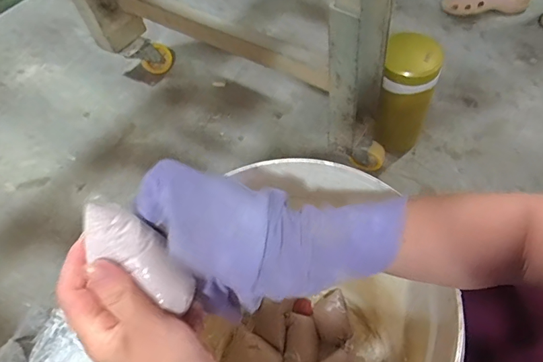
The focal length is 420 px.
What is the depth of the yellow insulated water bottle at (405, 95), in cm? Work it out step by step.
Edges: (417, 32), (398, 158)
Real size ≈ 25.1 cm
Size in pixels = √((417 - 398)² + (158 - 32)²) = 127 px
Depth = focal length × real size / size in pixels = 420 × 25.1 / 127 = 83.0 cm
